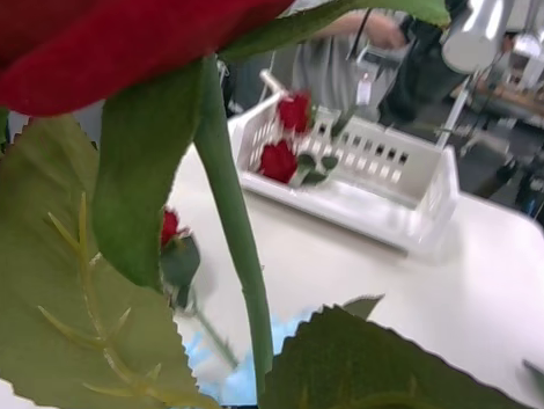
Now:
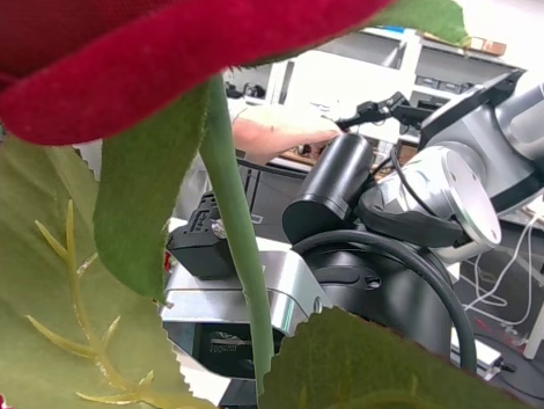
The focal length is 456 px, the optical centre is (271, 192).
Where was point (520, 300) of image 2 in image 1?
out of view
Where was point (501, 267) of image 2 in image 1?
out of view
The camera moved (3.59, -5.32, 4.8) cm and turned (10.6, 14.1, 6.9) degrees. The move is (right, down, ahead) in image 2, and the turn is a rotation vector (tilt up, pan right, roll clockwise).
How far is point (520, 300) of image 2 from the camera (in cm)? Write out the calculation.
Match in image 1: out of view, so can't triangulate
Depth by eye ≈ 327.2 cm
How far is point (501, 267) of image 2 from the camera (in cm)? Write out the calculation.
Match in image 1: out of view, so can't triangulate
Depth by eye ≈ 391.6 cm
